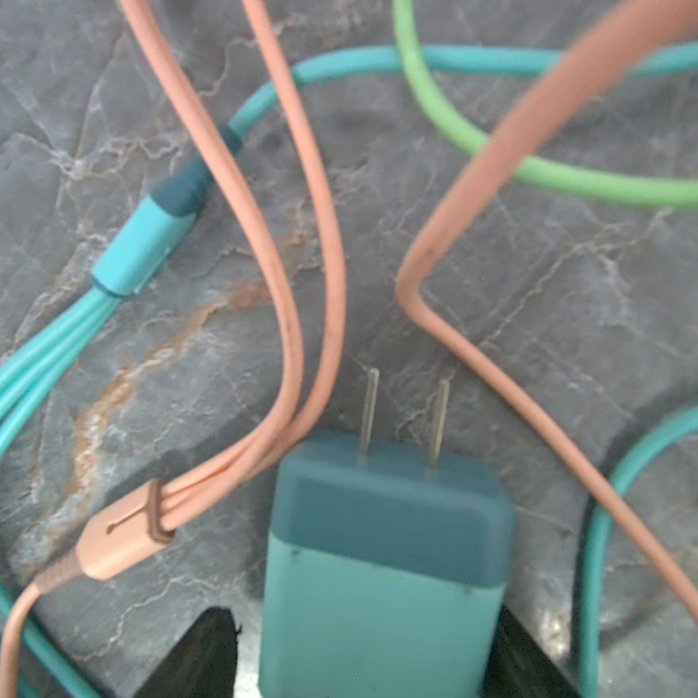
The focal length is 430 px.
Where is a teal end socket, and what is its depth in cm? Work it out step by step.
Position in the image: (388, 539)
Edge pixels: (266, 573), (498, 613)
Span in the image = sqrt((498 - 266)^2 + (613 - 573)^2) = 235 px
Actual span: about 4.0 cm
Distance from the camera = focal length * actual span / span in the image = 430 * 4.0 / 235 = 7.3 cm
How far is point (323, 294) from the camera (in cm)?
9.6
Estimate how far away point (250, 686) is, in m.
0.107
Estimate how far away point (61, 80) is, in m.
0.102
